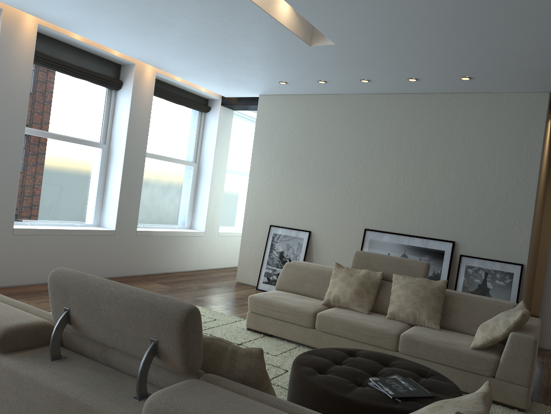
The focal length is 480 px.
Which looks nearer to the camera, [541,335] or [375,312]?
[375,312]

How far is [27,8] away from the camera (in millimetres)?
4912

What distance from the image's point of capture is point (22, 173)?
19.0ft

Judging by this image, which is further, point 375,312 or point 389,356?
point 375,312

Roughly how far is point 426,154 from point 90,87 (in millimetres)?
4580

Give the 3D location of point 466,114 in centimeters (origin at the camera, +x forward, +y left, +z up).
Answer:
(596, -238, 116)

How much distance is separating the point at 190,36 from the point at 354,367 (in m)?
3.81

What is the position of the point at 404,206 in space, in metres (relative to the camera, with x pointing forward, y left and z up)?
(6.28, -1.70, 0.01)

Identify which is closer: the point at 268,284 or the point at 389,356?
the point at 389,356

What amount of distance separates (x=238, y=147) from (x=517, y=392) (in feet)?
22.8

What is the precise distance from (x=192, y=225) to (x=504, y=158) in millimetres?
5140

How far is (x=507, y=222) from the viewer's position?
18.5 ft

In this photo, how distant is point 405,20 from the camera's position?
13.2 feet

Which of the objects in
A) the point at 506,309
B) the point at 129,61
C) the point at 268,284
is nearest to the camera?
the point at 506,309

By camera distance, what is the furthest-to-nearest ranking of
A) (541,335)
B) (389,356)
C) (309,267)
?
(541,335)
(309,267)
(389,356)

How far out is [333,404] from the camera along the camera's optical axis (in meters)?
2.56

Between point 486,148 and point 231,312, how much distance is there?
12.0ft

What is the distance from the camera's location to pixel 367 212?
6542 mm

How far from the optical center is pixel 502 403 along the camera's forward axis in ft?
11.9

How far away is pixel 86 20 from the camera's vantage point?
505 centimetres

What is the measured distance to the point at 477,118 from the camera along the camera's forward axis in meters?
5.89

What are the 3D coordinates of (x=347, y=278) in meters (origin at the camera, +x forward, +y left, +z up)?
(4.79, -0.72, -0.72)

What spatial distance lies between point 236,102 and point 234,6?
3.98 meters
